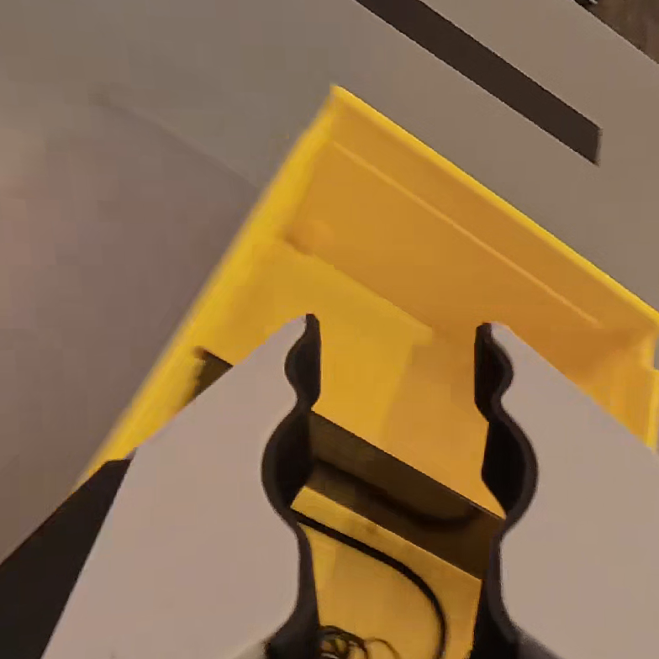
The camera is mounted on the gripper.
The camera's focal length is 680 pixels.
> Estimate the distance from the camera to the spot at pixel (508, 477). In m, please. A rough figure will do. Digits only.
0.10
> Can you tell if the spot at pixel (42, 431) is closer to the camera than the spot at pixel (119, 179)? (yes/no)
Yes
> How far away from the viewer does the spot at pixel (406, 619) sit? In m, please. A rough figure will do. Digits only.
0.33
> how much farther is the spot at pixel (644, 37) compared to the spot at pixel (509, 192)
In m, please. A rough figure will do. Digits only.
1.64
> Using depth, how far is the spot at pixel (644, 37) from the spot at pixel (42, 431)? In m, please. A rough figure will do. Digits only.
2.36
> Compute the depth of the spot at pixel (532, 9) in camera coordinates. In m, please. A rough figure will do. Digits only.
0.62
